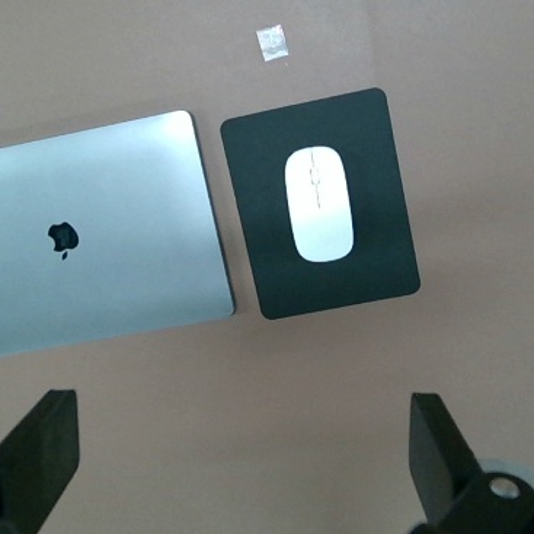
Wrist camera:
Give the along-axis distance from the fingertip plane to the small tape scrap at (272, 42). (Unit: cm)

39.2 cm from the fingertips.

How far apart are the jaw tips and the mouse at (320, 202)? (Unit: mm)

395 mm from the fingertips.

